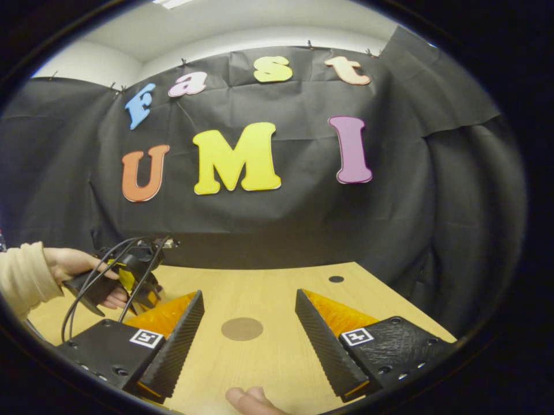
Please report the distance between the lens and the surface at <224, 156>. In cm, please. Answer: The depth is 71.4 cm.
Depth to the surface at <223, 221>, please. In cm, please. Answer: Maybe 68.7 cm.
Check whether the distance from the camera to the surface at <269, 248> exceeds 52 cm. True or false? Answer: True
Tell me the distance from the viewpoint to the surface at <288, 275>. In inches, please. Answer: Close to 25.3 in.
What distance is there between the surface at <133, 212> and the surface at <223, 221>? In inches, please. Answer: Straight line: 18.9 in.
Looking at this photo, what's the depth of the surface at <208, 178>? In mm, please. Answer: Somewhere near 714 mm.
